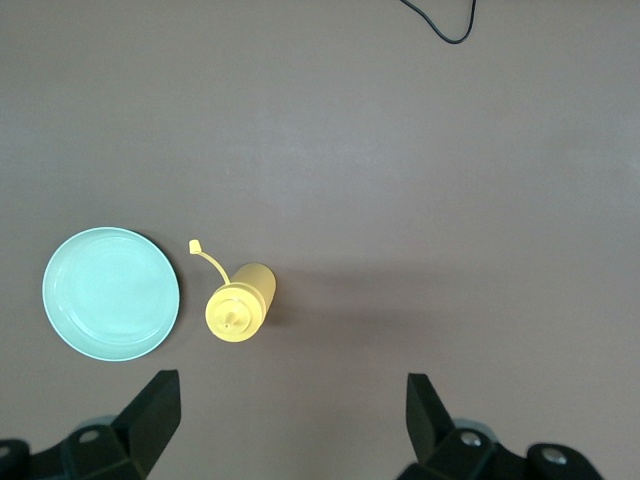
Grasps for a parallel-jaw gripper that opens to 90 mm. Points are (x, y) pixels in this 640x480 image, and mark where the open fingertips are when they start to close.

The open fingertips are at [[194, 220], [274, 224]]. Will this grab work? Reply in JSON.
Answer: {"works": false, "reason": "misses"}

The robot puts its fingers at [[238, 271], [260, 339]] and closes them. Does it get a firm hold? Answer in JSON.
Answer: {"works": true}

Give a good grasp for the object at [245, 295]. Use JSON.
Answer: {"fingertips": [[227, 343], [238, 269]]}

